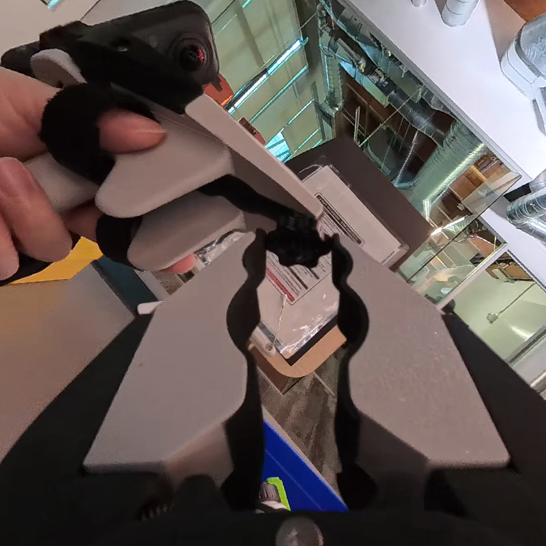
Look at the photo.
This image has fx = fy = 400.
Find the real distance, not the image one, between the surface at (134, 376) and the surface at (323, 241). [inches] Roughly 3.2 inches in a straight line.
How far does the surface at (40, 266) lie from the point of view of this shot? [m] I'd say 0.191 meters.
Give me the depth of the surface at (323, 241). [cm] Approximately 14.0 centimeters.
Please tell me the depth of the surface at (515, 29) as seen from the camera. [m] 2.673 meters, roughly.
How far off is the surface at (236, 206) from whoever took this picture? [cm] I'd say 17.2 centimeters.
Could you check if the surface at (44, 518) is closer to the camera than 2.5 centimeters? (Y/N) N
